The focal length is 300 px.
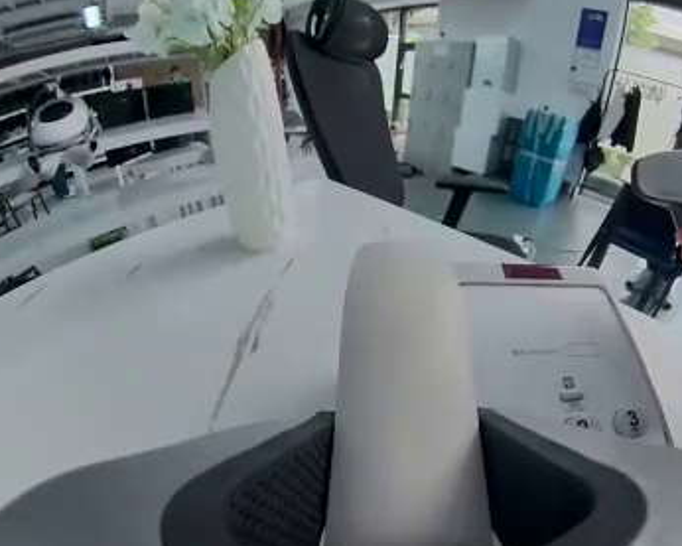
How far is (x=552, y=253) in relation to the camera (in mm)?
1575

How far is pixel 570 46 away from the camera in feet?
5.853

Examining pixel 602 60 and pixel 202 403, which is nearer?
pixel 202 403

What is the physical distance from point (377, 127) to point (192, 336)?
68.1 centimetres

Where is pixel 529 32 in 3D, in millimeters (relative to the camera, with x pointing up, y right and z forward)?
(2374, 1710, 1995)

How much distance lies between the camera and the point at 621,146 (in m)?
1.828

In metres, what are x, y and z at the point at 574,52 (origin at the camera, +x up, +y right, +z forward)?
(2.077, 2.050, 1.785)

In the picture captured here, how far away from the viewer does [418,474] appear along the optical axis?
0.071m

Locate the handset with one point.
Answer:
(407, 405)

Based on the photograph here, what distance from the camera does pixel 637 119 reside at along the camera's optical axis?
1.616 meters

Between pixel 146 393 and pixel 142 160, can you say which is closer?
pixel 146 393

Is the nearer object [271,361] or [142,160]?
[271,361]

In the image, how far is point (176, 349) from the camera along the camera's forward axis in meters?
0.208

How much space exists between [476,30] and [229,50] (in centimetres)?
349.9

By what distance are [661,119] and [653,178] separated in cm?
323.8

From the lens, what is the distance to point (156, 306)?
0.247m

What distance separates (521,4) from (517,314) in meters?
3.557

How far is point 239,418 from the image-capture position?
0.538 feet
